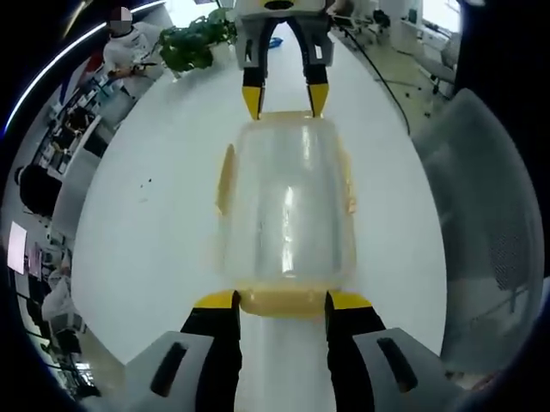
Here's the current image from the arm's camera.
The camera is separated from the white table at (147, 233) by three hundred four millimetres.
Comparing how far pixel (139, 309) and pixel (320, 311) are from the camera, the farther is pixel (139, 309).
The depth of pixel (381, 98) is three hundred thirty-four millimetres.
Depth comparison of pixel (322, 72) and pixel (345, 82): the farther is pixel (345, 82).
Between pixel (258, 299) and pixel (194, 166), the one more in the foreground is pixel (258, 299).
